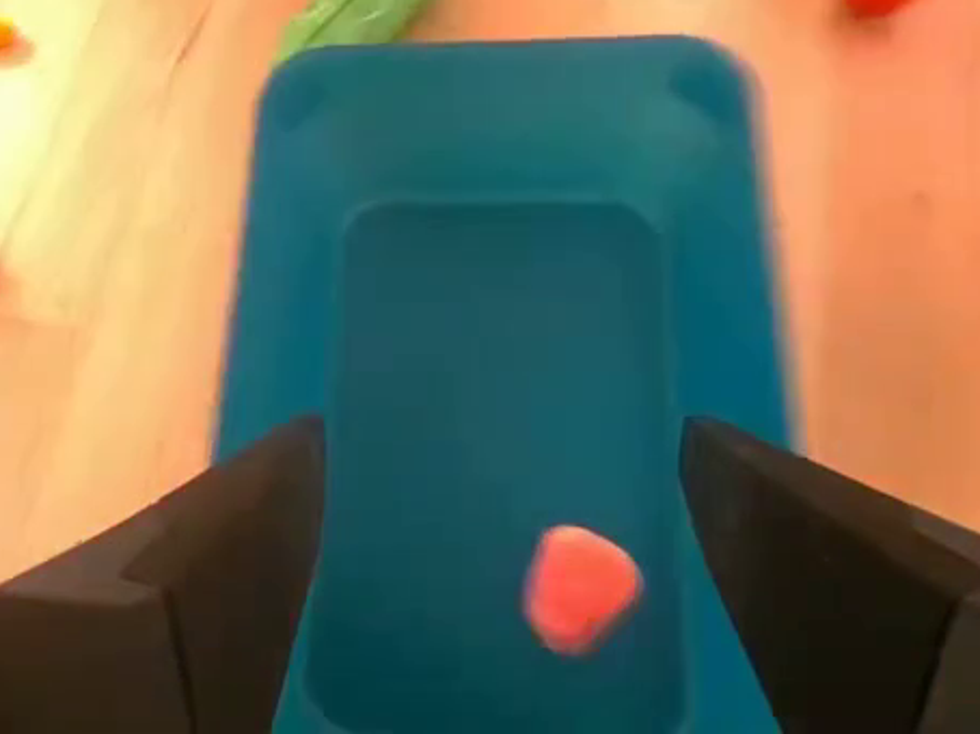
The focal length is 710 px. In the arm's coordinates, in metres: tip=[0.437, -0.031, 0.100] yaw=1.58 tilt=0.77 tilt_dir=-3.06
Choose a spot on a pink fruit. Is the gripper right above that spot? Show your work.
Pink fruit: at (581, 583)
Spot straight below the gripper: (482, 552)
Gap right in the image ≈ 0.025 m
Gap up in the image ≈ -0.010 m
Image right, in the arm's axes = (cos(yaw), sin(yaw)) = (cos(1.58), sin(1.58)) = (-0.009, 1.000)
Image up, in the arm's axes = (-sin(yaw), cos(yaw)) = (-1.000, -0.009)
Move = gap right * image right + gap up * image up = 0.025 * (-0.009, 1.000) + (-0.010) * (-1.000, -0.009) = (0.010, 0.025) m
New position = tip + move = (0.437, -0.031) + (0.010, 0.025) = (0.447, -0.006) m
Distance to move = sqrt(0.010^2 + 0.025^2) = 0.027 m
Lined up (within 0.02 m)? 0.027 >= 0.02, so no
